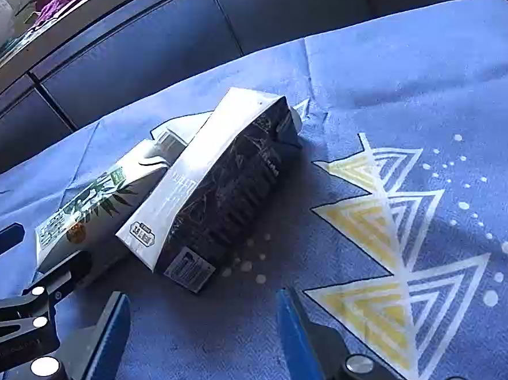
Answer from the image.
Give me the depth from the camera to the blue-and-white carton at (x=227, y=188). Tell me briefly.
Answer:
The depth of the blue-and-white carton at (x=227, y=188) is 7.4 inches.
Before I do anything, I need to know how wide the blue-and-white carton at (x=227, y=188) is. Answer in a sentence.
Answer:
The real width of the blue-and-white carton at (x=227, y=188) is roughly 2.3 inches.
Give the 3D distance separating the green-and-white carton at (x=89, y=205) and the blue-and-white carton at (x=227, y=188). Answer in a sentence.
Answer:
The direct distance between the green-and-white carton at (x=89, y=205) and the blue-and-white carton at (x=227, y=188) works out to 3.9 inches.
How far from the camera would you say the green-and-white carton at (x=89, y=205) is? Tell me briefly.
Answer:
The green-and-white carton at (x=89, y=205) sits 9.0 inches from the camera.
